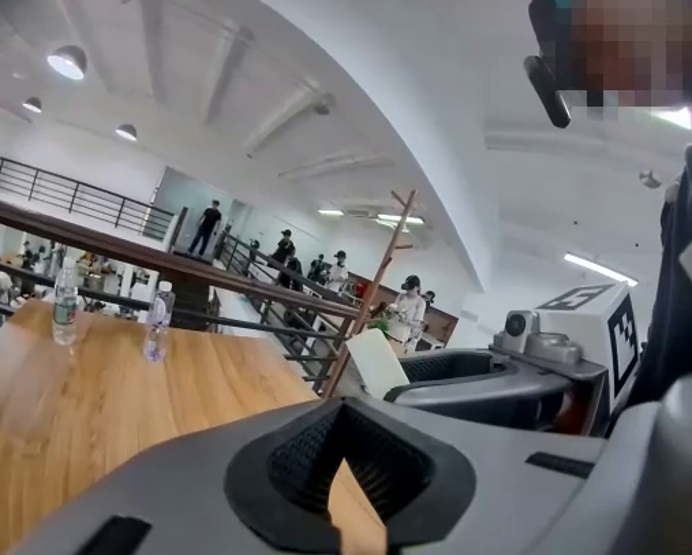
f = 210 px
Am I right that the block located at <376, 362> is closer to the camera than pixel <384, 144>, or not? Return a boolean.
True
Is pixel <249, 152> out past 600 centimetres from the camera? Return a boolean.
False
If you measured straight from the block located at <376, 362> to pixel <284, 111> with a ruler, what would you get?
Looks like 420 centimetres.
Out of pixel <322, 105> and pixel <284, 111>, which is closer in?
The closer one is pixel <322, 105>.
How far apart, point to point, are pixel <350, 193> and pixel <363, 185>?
68 centimetres or so.
